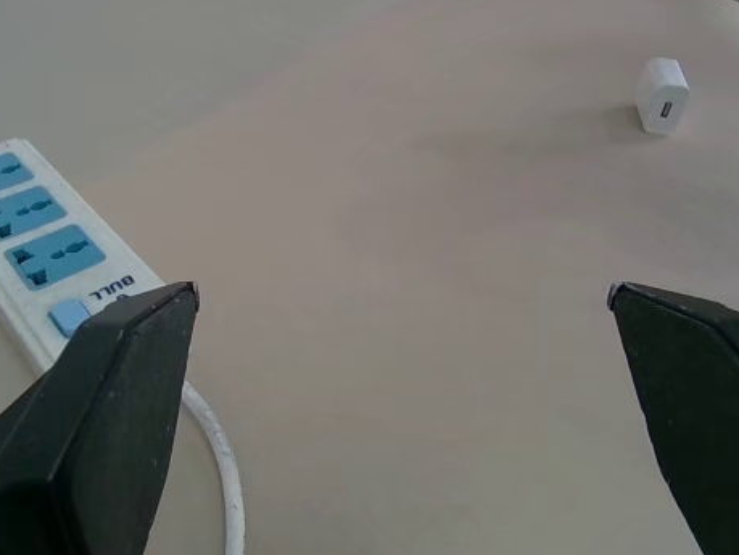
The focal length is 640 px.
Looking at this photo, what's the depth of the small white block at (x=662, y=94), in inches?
Approx. 17.2 in
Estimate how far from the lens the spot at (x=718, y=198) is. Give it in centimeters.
Approx. 39.1 cm
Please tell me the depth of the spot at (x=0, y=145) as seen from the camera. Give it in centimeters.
Approx. 32.8 cm
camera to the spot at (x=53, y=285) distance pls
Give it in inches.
Approx. 10.1 in
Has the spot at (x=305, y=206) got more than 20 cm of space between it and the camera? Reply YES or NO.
YES
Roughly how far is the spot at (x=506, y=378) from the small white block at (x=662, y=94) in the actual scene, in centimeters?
Approx. 27.4 cm
